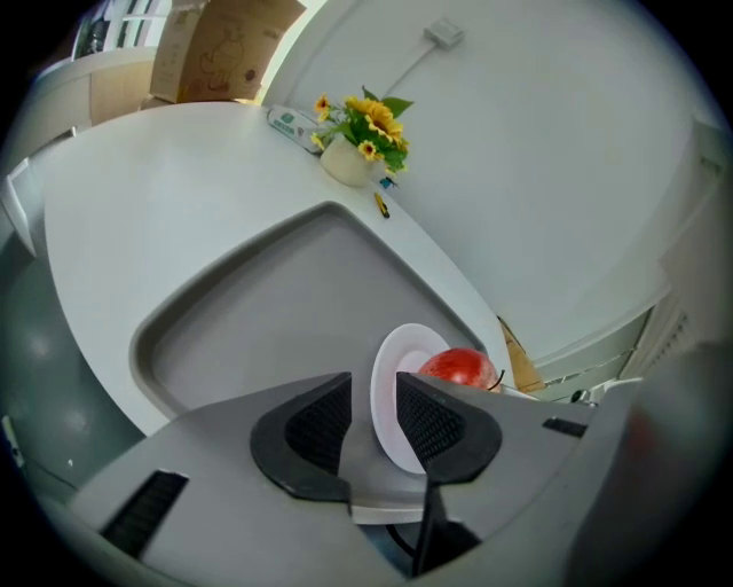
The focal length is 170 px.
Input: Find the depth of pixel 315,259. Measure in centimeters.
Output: 17.1
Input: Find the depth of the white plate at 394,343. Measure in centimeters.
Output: 17.2
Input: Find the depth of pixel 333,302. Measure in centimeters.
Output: 16.2
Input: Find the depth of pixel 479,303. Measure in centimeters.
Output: 53.0
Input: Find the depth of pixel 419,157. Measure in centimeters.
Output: 45.7
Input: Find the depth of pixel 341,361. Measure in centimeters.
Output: 13.9
